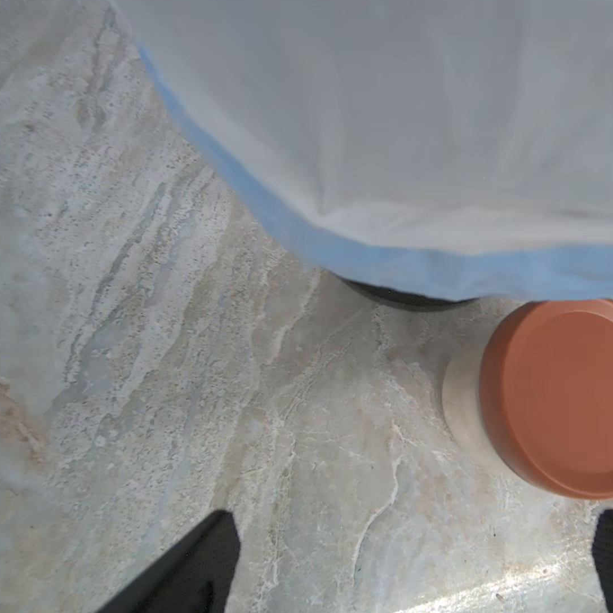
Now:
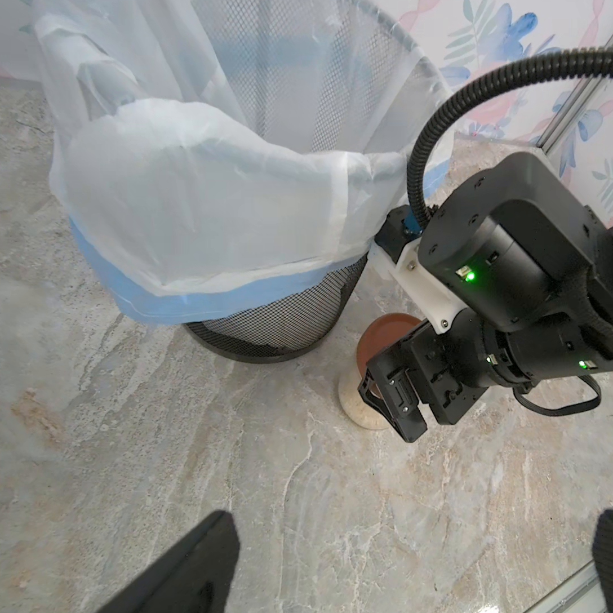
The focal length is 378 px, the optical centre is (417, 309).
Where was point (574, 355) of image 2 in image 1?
moved
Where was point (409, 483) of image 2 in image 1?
[554, 553]
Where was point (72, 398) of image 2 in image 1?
[57, 393]
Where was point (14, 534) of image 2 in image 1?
out of view
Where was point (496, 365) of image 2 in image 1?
moved
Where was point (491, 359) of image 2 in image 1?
moved
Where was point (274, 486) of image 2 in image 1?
[340, 546]
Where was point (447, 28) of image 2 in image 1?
out of view
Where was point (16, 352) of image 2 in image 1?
out of view
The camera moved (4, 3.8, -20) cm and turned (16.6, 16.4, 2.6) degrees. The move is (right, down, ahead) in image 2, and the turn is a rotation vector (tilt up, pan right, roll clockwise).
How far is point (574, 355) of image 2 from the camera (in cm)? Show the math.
In image 1: it moved, so can't triangulate
Estimated depth ≈ 19.4 cm
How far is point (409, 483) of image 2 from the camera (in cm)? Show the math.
In image 1: (554, 553)
Lens distortion: small, but non-square pixels can throw off triangulation
Estimated depth ≈ 41.2 cm
